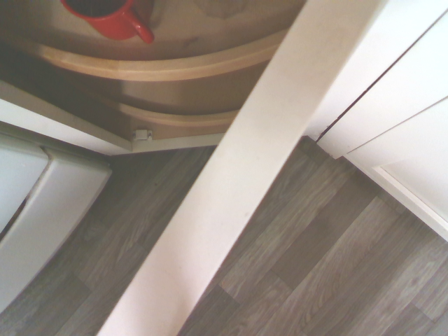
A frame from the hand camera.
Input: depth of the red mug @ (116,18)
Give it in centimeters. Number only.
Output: 44.5
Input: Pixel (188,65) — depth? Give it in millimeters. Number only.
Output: 481
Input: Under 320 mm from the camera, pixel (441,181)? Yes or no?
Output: no
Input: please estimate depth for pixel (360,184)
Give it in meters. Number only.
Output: 0.922
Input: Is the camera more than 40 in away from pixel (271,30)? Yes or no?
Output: no
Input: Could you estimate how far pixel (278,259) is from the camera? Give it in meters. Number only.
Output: 0.923
